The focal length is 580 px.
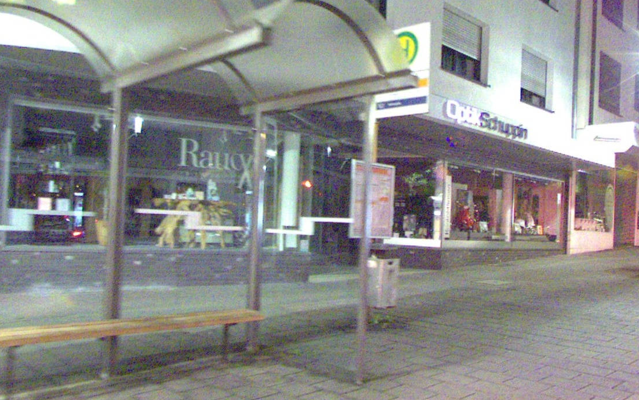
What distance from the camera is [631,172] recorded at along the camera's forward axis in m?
24.6

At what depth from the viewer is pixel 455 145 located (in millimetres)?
14051

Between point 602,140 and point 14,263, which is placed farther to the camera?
point 602,140

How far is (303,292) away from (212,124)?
323cm

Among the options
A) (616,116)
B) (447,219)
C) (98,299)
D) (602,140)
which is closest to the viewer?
(98,299)

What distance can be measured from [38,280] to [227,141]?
7868mm

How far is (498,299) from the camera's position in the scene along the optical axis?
355 inches

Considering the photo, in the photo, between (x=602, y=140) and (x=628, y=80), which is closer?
(x=602, y=140)

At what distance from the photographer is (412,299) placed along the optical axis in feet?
28.9

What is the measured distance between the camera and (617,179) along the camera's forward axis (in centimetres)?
2229

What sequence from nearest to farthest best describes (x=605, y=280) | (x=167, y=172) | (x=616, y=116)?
(x=605, y=280) → (x=167, y=172) → (x=616, y=116)

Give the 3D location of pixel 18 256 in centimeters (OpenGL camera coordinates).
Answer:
(-437, -78, -790)

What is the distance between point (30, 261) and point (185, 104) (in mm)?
3336

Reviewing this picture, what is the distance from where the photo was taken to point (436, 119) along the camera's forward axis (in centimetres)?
1143

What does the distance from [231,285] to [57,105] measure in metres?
3.89

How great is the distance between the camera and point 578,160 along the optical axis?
1930cm

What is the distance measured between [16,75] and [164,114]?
2231mm

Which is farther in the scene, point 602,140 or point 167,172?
point 602,140

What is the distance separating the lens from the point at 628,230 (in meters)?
24.5

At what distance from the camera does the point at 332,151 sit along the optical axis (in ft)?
47.1

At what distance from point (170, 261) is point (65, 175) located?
10.0 m

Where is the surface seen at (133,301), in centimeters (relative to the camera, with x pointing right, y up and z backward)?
(-254, -133, -757)

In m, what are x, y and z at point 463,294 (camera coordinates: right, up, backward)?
(2.27, -1.45, -9.58)
